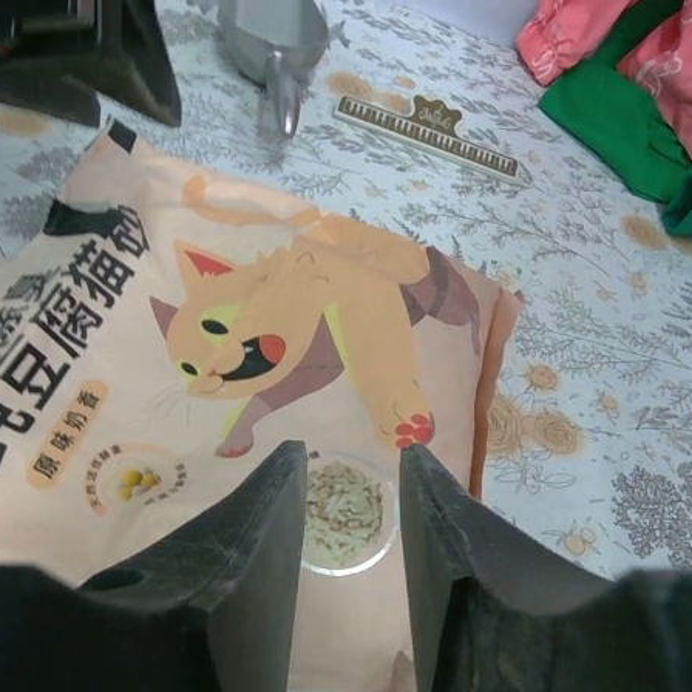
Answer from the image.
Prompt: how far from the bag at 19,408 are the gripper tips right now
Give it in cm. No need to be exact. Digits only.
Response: 16

